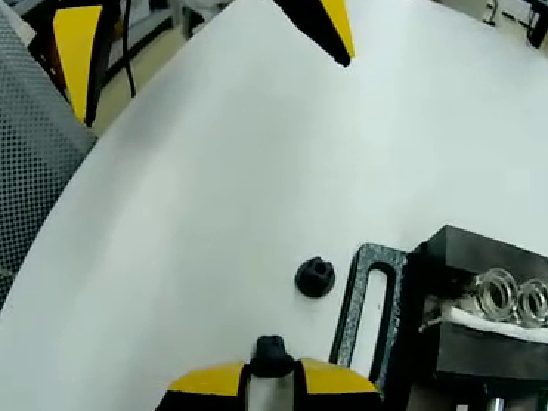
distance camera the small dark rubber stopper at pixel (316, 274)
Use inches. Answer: around 5.4 in
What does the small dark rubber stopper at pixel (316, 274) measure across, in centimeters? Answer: around 1.8 cm
